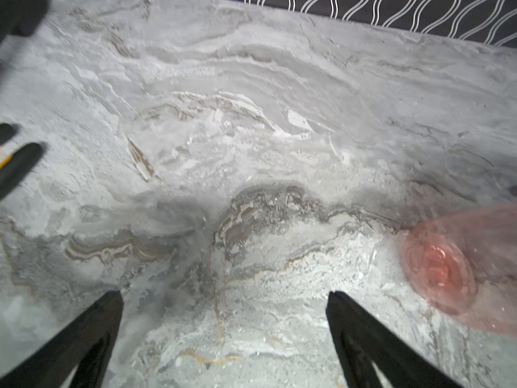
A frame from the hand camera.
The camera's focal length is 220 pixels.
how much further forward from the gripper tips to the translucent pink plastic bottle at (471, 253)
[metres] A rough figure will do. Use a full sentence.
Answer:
Depth-wise, along the approach, the translucent pink plastic bottle at (471, 253) lies in front of the fingers by 0.10 metres.
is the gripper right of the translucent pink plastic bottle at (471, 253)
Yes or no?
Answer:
No.
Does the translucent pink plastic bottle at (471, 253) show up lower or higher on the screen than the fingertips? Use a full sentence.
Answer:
The translucent pink plastic bottle at (471, 253) is higher in the picture.
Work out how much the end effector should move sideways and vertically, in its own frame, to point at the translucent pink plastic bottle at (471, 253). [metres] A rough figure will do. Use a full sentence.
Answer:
The alignment correction needed for the translucent pink plastic bottle at (471, 253) in the gripper frame is 0.25 metres to the right and 0.07 metres down.
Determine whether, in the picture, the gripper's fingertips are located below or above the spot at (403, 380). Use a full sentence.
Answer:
In the picture, the gripper's fingertips are above the spot at (403, 380).
